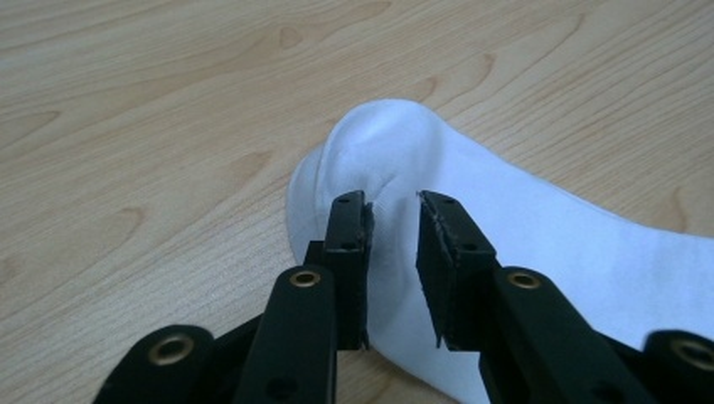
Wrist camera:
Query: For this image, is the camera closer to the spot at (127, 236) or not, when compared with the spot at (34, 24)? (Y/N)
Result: Y
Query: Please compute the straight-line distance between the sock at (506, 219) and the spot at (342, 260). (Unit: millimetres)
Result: Straight line: 80 millimetres.
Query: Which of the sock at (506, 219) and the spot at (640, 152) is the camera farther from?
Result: The spot at (640, 152) lies farther out.
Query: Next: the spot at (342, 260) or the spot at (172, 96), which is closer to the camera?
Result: That would be the spot at (342, 260).
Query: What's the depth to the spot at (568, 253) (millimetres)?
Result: Depth: 129 millimetres.
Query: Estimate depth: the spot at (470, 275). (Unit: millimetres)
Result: Close to 73 millimetres.
